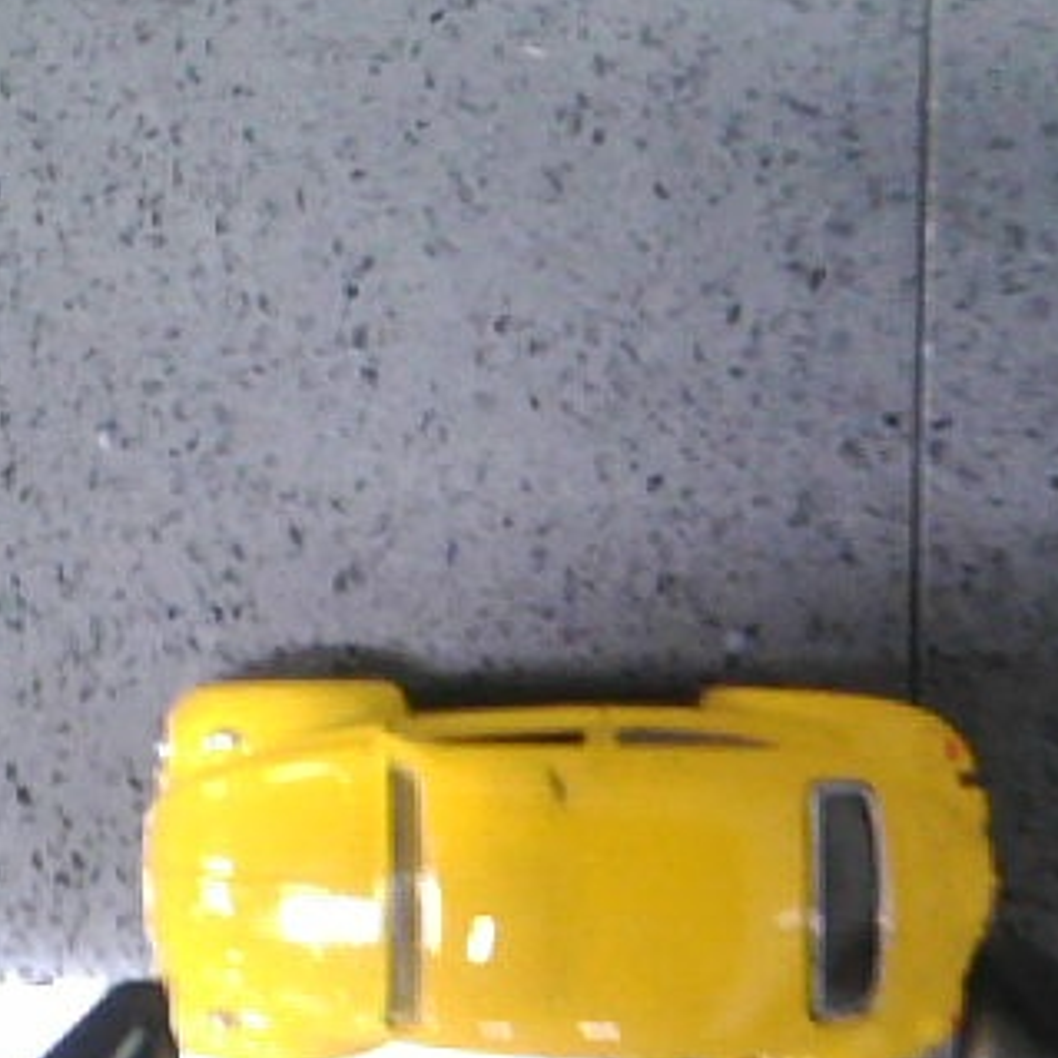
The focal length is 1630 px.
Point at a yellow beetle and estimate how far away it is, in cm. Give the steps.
Pixel: (741, 877)
Endpoints: (144, 861), (992, 891)
Span in pixels = √((992 - 144)² + (891 - 861)²) = 849 px
Physical span ≈ 10.1 cm
Distance from the camera = focal length × physical span / span in pixels = 1630 × 10.1 / 849 = 19.4 cm
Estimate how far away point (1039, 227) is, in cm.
21.6
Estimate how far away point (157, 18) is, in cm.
22.6
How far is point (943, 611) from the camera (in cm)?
21.5
